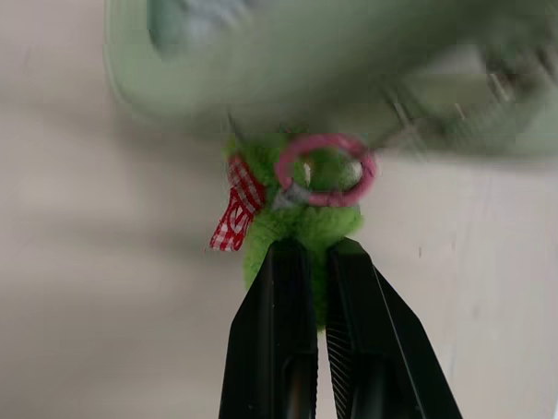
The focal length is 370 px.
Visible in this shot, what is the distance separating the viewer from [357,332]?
6.3 cm

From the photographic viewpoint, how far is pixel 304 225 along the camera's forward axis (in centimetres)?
8.5

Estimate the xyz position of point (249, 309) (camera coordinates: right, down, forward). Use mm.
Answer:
(-6, 19, 69)

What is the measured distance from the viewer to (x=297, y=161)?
9.0 centimetres

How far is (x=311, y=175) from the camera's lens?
0.292 ft

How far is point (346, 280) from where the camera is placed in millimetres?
73

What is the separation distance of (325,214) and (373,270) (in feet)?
0.057

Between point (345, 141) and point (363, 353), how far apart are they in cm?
5.0

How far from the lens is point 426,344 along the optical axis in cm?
6.5

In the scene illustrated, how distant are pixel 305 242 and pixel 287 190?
13 mm

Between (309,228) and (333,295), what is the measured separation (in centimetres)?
1.7

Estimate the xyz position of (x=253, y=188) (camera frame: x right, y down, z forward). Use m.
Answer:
(-0.007, -0.005, 0.095)

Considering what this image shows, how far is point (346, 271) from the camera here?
75 mm

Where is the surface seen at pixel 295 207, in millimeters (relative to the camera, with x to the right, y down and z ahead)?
(4, -1, 87)

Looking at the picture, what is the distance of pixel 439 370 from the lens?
0.062 m

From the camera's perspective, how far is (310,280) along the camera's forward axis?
7.4 centimetres
